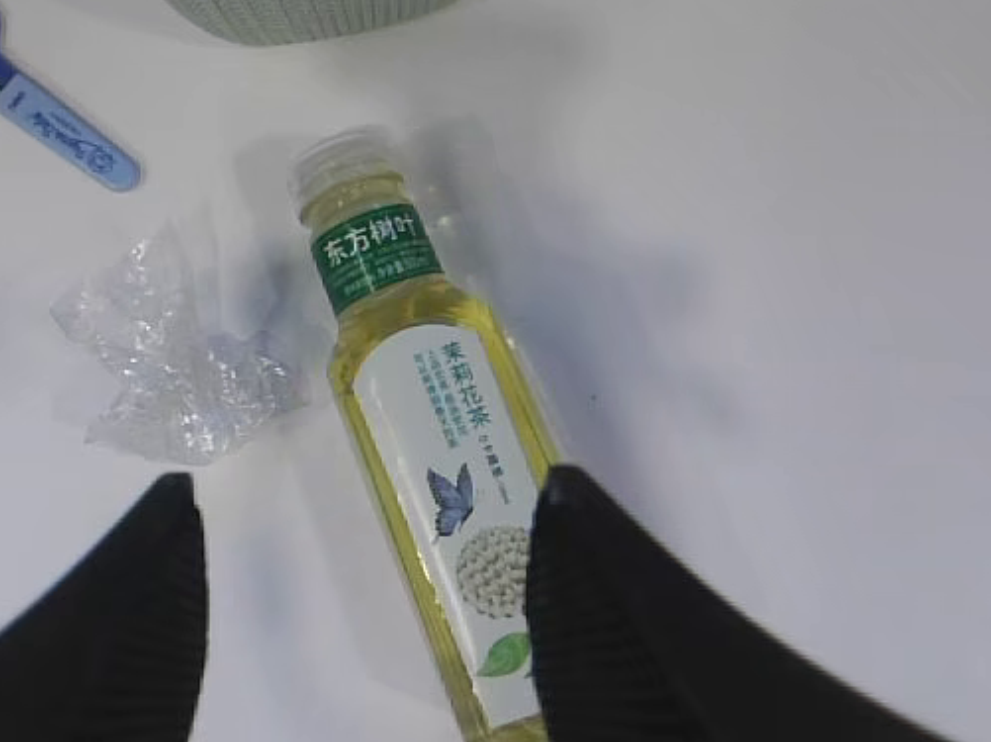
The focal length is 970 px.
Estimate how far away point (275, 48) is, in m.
0.400
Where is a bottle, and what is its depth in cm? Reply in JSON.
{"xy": [442, 418], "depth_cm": 29.9}
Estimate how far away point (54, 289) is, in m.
0.386
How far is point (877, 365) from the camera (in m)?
0.351
